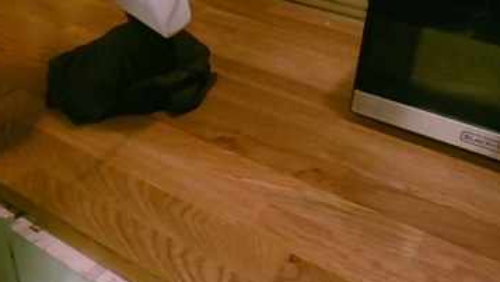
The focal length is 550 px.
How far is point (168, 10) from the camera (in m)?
0.58
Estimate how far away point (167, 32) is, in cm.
59.1
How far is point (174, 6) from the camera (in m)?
0.58
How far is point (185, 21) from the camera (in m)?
0.59
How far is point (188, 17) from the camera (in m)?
0.59
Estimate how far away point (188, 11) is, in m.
0.59
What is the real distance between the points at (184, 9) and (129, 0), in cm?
8.2
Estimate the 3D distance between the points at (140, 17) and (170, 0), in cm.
7.1
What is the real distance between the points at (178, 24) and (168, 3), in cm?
2.7
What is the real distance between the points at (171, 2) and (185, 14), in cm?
2.3
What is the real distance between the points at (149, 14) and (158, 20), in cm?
2.9
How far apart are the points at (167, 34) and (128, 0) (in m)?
0.08
